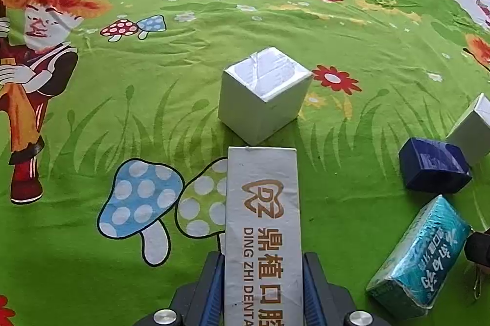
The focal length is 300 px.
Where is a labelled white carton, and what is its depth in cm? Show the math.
Position in the image: (264, 279)
Opposite edges: (225, 243), (300, 243)
Size in the image = 300 − 225 = 75 px
Physical size ≈ 2.9 cm
Depth = focal length × physical size ÷ size in the image = 300 × 2.9 ÷ 75 = 11.6 cm
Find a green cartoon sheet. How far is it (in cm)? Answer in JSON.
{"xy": [71, 76], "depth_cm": 20.2}
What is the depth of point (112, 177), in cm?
16.4
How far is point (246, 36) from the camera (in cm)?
24.8
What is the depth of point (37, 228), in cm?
13.9
